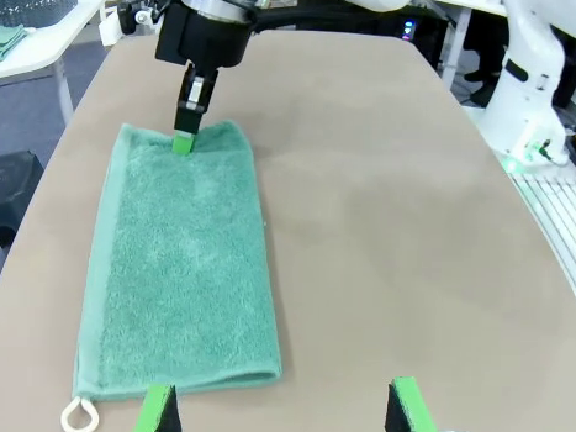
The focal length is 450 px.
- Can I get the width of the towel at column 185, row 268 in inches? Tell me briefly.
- 6.7 inches wide.
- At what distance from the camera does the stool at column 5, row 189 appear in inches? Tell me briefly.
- Around 46.4 inches.
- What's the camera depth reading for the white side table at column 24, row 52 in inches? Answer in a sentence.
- Its depth is about 30.8 inches.
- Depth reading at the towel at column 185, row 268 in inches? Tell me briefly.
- Maybe 16.0 inches.
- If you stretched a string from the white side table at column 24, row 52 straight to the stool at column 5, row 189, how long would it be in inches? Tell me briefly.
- Best guess: 21.0 inches.
